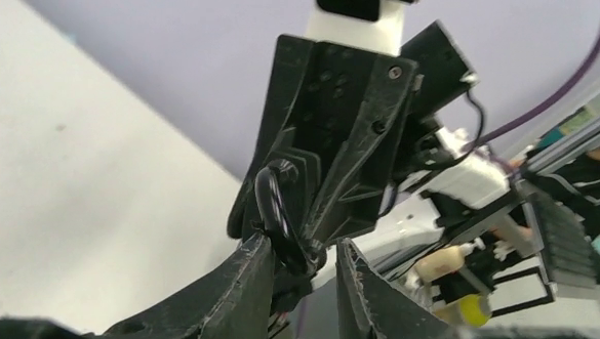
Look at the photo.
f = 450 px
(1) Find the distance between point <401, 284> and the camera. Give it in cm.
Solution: Looking through the camera, point <401, 284> is about 108.7 centimeters away.
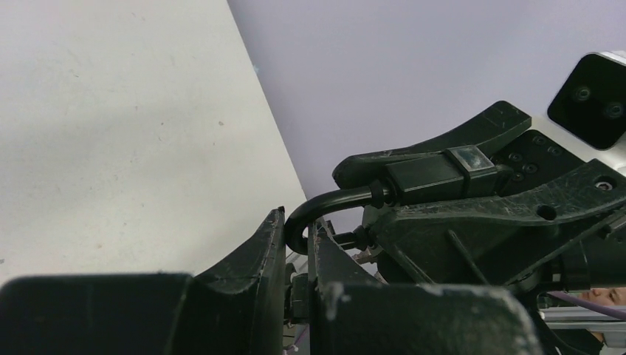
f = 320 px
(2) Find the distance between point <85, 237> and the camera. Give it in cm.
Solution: Looking through the camera, point <85, 237> is about 40.4 centimeters away.
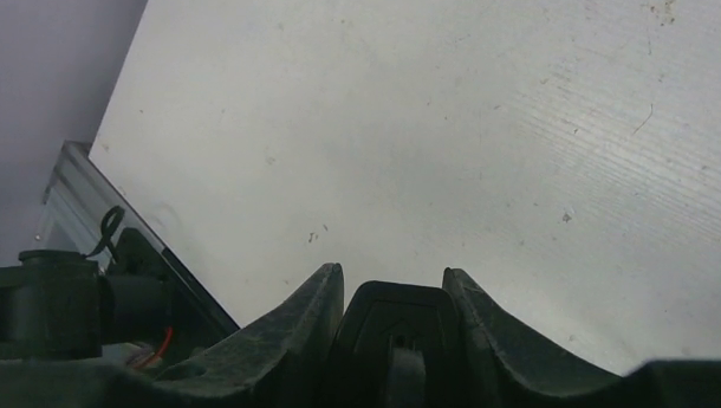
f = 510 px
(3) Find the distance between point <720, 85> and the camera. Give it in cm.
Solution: Looking through the camera, point <720, 85> is about 25.3 centimeters away.
